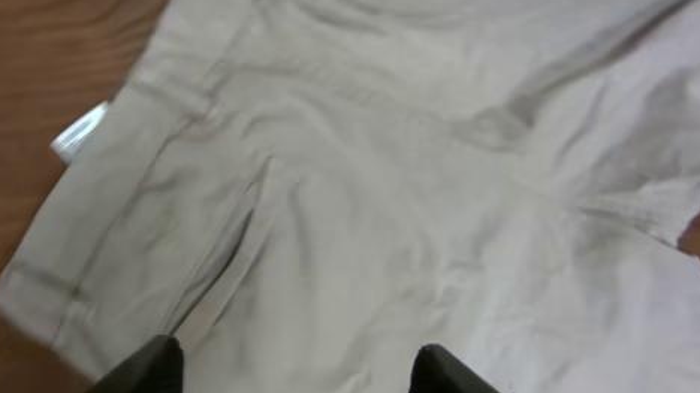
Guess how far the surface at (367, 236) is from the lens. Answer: 12.6 in
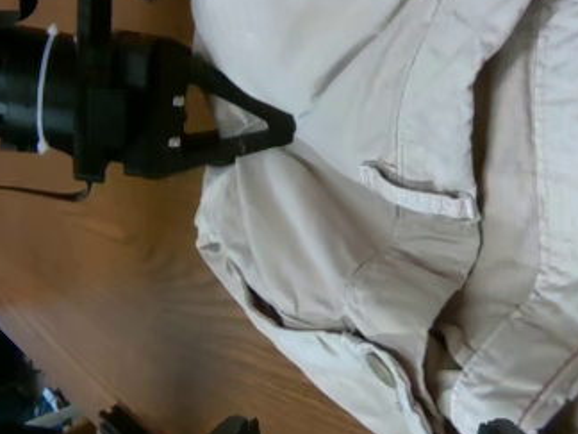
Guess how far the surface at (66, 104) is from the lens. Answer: 11.3 in
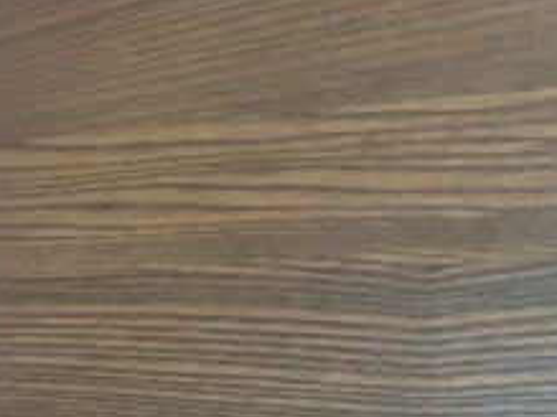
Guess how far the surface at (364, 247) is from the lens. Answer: 10.5 in
